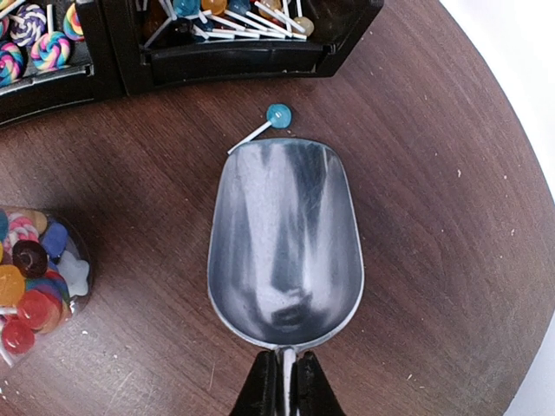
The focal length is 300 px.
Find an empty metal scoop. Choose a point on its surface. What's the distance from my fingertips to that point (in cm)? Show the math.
Where the fingertips would meet: at (286, 363), depth ≈ 9.2 cm
Empty metal scoop: at (285, 235), depth ≈ 12.8 cm
Forward = object depth - fingertip depth = 12.8 - 9.2 = 3.6 cm
Right of the fingertips ≈ 0.0 cm
Down from the fingertips ≈ -4.2 cm
Total distance = sqrt(forward^2 + right^2 + down^2) = sqrt(3.6^2 + 0.0^2 + (-4.2)^2) = 5.5 cm
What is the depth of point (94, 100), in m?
0.124
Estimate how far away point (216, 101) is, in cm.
15.8
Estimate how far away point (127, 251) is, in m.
0.139
